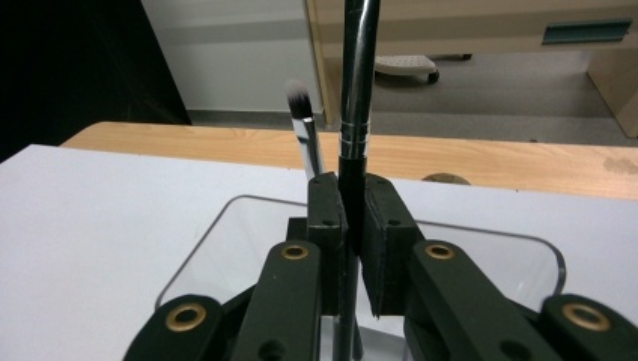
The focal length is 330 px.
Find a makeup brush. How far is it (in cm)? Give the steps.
Pixel: (300, 106)
Edge pixels: (294, 80), (315, 175)
Size in pixels = sqrt((315 - 294)**2 + (175 - 80)**2) = 97 px
Actual size ~ 3.2 cm
Depth = focal length * actual size / size in pixels = 330 * 3.2 / 97 = 10.9 cm
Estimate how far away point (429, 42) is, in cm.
119.7
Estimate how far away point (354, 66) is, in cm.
8.0
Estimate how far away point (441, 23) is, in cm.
114.1
